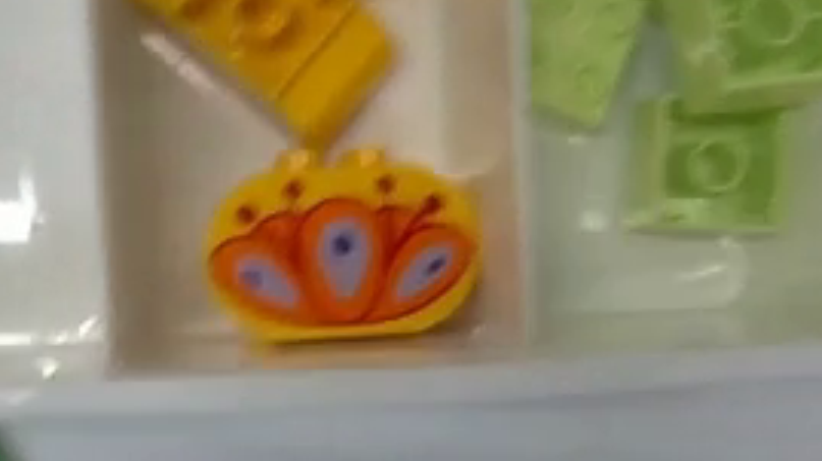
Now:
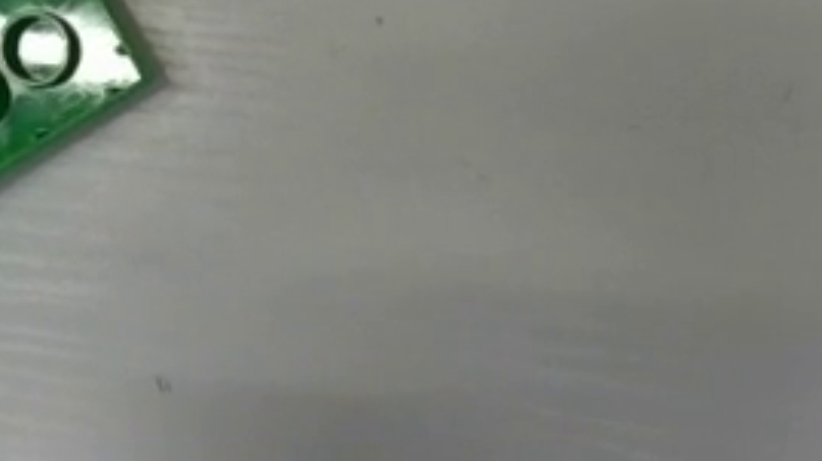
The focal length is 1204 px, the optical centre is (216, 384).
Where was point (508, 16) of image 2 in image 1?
out of view
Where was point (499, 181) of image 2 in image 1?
out of view
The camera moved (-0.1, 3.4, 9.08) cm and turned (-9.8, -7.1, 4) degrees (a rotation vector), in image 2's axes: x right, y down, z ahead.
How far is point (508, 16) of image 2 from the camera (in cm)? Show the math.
Match in image 1: out of view, so can't triangulate
Depth by eye ≈ 21.6 cm
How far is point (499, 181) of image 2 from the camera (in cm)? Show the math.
Match in image 1: out of view, so can't triangulate
Depth by eye ≈ 22.3 cm
